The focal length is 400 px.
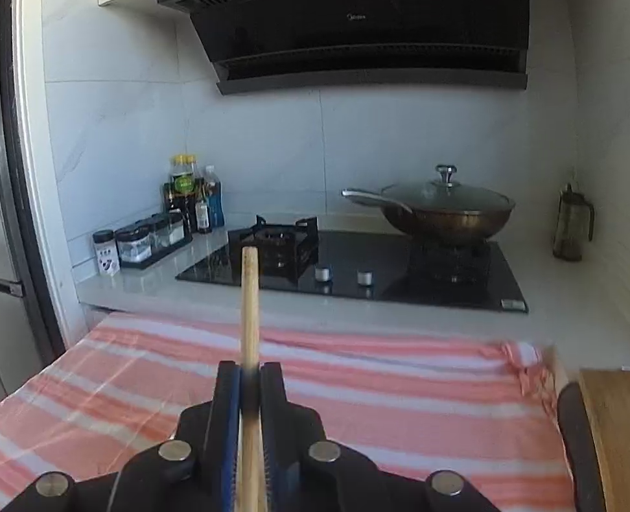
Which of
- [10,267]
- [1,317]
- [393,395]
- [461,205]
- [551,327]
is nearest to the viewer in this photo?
[393,395]

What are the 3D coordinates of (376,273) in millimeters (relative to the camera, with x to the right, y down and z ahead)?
(135, 38, 869)

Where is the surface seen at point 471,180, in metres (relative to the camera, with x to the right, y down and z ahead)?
(0.460, -0.216, 1.082)

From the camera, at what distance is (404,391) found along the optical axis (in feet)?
1.876

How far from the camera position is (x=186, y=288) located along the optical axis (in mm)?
819

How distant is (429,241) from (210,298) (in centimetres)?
46.4

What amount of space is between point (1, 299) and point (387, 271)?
108.3 centimetres

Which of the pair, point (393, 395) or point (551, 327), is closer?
point (393, 395)

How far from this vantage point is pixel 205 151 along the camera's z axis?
127.1 cm

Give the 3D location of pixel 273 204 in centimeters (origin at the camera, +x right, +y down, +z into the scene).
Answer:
(-13.3, -16.6, 127.7)

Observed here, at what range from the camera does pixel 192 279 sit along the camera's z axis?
0.856 meters

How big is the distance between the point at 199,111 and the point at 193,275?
2.124 feet

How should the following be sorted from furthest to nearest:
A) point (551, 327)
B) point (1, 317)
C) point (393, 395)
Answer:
point (1, 317), point (551, 327), point (393, 395)

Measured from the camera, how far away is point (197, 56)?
3.853 feet

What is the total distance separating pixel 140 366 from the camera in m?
0.630

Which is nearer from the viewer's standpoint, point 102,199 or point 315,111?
point 102,199

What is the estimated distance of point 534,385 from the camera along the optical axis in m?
0.538

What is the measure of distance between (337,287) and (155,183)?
27.08 inches

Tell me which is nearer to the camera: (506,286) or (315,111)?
(506,286)

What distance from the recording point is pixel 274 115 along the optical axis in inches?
46.42

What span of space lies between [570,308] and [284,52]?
914mm

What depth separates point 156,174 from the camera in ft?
3.735

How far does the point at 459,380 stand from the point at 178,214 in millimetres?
887
